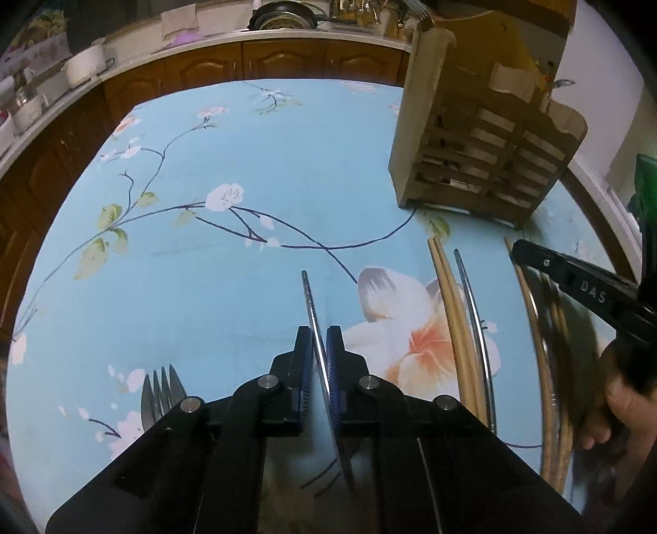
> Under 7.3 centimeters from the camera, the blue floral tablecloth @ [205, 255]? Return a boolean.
False
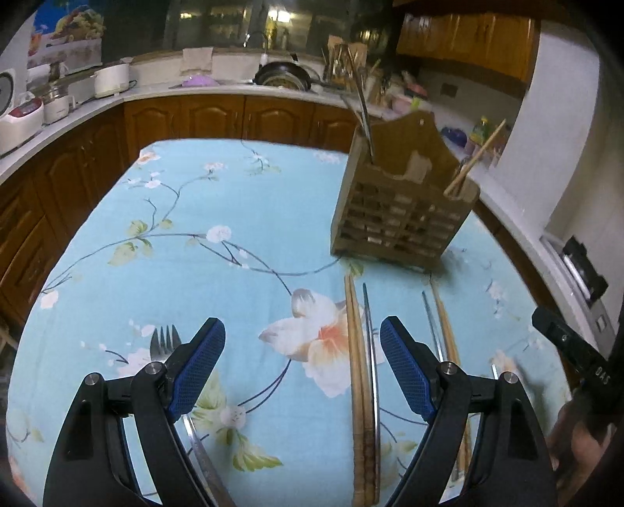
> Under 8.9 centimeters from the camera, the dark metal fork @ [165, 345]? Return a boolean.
False
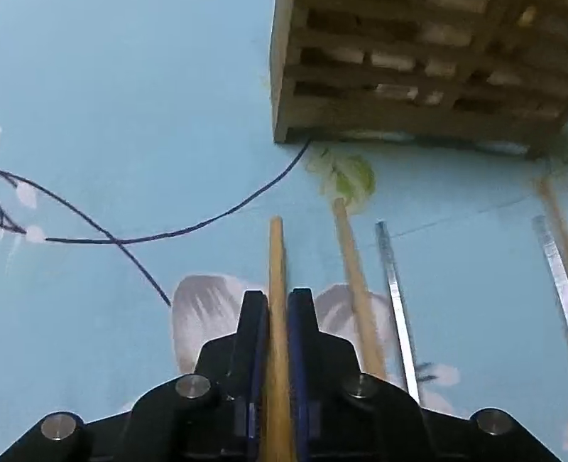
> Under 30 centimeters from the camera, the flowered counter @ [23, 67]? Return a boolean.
True
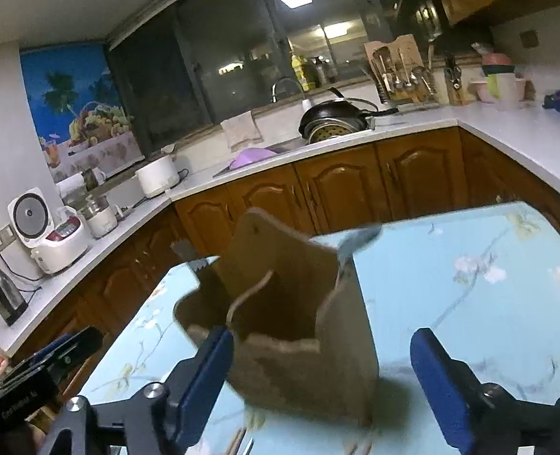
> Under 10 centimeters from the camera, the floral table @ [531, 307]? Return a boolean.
False
